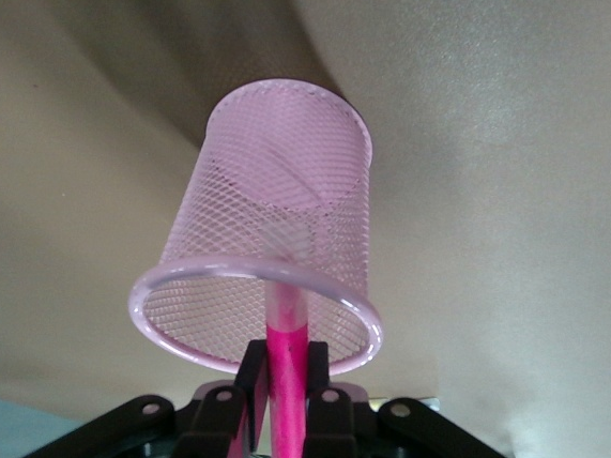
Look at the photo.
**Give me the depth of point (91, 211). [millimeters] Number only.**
261

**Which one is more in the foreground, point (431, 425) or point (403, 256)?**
point (431, 425)

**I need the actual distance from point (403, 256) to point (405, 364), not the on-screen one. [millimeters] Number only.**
206

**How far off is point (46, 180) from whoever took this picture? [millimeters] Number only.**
239

